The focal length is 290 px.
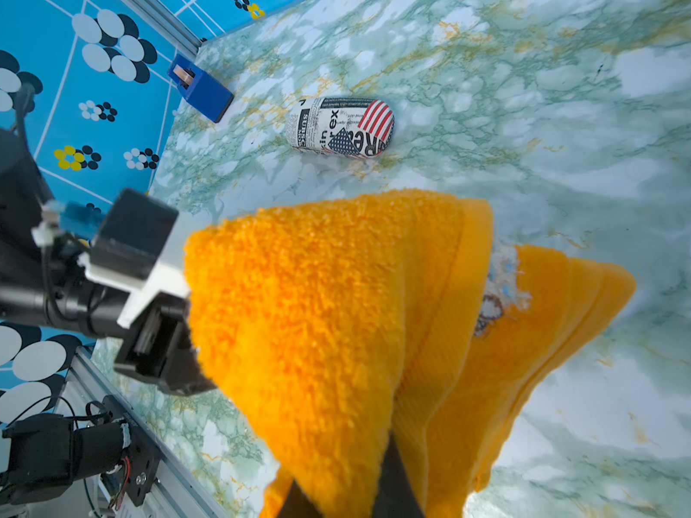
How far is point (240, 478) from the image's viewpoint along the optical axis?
1.073ft

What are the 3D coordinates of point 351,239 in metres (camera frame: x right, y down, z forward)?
(0.001, -0.004, 0.066)

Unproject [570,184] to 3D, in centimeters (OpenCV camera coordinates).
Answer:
(18.5, -5.8, 24.3)

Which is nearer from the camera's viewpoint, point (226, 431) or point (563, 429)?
point (563, 429)

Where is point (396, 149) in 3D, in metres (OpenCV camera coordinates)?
(0.058, -0.117, 0.330)

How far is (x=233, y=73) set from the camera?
55.6 centimetres

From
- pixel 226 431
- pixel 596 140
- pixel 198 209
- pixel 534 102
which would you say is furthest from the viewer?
pixel 198 209

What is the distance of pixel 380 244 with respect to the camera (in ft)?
0.221

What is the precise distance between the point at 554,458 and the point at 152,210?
0.293m

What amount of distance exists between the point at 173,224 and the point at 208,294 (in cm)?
9.4

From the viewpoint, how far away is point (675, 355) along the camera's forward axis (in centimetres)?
19.4

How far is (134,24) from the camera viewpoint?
2.003ft

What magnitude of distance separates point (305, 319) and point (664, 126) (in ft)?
1.035

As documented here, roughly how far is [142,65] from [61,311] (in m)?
0.682

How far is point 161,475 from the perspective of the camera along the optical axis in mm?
391

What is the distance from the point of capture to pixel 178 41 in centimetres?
66.3

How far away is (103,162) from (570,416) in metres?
0.851

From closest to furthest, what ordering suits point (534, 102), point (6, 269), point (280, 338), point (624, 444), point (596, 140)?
point (280, 338)
point (6, 269)
point (624, 444)
point (596, 140)
point (534, 102)

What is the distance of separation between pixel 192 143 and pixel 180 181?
78 millimetres

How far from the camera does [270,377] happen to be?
0.058 meters

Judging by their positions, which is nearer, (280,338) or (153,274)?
(280,338)

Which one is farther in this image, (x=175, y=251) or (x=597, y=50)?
(x=597, y=50)

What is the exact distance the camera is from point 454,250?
0.262 feet
